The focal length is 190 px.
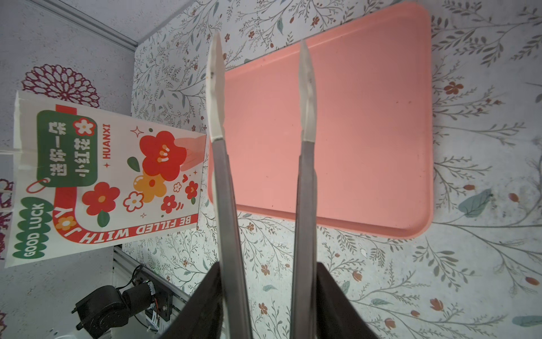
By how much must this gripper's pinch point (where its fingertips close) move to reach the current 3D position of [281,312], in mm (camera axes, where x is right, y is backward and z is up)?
(22, -220, -179)

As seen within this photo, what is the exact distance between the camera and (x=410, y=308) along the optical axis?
22.2cm

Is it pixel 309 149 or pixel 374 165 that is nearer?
pixel 309 149

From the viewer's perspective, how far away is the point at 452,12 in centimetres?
21.5

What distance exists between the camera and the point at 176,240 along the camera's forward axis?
495 millimetres

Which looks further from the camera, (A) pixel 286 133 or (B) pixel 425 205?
(A) pixel 286 133

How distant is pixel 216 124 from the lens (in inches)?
3.90

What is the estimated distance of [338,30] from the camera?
27.7 centimetres

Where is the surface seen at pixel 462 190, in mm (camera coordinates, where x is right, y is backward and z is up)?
(207, -203, -26)

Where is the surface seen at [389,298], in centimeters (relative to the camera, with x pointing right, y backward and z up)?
(14.8, -23.4, -15.5)

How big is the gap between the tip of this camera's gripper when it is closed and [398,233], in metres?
0.206

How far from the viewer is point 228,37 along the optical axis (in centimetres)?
42.4

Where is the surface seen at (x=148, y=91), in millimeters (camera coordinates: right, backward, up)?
(-406, -633, 229)

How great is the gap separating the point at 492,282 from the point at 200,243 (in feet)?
1.528

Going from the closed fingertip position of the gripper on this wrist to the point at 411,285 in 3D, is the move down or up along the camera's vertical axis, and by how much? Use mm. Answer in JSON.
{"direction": "down", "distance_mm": 82}

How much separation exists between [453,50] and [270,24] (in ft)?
0.936

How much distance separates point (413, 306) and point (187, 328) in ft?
0.903

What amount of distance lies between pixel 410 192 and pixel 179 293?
542mm

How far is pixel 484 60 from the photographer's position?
199 mm

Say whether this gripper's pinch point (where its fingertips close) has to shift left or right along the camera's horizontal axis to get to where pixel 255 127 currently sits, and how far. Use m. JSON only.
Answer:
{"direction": "left", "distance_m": 0.025}

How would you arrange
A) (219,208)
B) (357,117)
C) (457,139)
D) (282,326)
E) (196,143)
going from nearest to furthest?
(219,208) → (457,139) → (357,117) → (282,326) → (196,143)

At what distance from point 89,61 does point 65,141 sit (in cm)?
61.7

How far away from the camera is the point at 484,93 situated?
0.197 metres

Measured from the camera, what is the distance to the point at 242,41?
1.311ft

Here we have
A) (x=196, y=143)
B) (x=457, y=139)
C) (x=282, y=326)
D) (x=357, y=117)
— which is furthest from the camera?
(x=196, y=143)

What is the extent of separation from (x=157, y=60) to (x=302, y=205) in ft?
2.351

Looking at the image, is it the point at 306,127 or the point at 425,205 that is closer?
the point at 306,127
